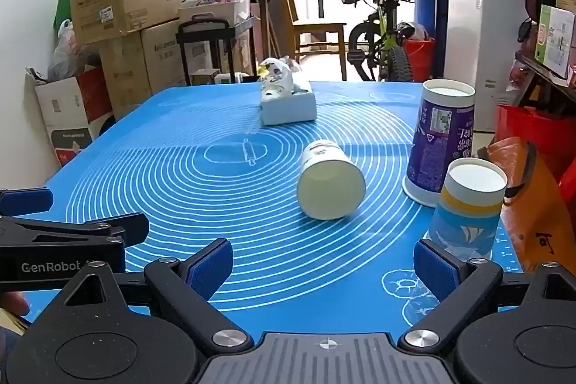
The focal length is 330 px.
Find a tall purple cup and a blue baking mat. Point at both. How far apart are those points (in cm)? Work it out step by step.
Tall purple cup: pixel (441, 142), depth ≈ 30.7 cm
Blue baking mat: pixel (190, 176), depth ≈ 40.6 cm
Gap in the image plane ≈ 29.7 cm
Depth gap = 40.6 − 30.7 = 9.9 cm
Distance = √(gap in the image plane² + depth gap²) = √(29.7² + 9.9²) = 31.3 cm
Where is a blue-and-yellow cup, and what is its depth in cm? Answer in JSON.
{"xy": [469, 209], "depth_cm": 23.1}
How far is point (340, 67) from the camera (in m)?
2.034
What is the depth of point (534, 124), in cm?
88.0
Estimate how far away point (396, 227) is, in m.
0.316
